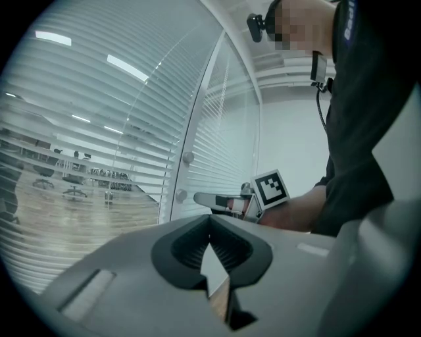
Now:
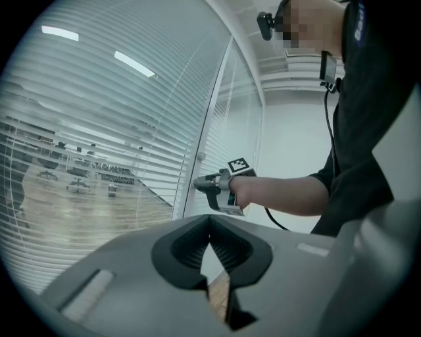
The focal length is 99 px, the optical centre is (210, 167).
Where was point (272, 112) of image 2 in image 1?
[268, 108]
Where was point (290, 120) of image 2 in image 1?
[288, 115]
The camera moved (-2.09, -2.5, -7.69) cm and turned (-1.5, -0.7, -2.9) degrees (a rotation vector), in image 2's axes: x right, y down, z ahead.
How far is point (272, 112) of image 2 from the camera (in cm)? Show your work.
Same point in image 1: (268, 108)
Lens distortion: too large to triangulate
Depth: about 118.6 cm
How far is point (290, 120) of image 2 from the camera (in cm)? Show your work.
Same point in image 1: (288, 115)
Lens distortion: too large to triangulate
Depth: about 103.8 cm
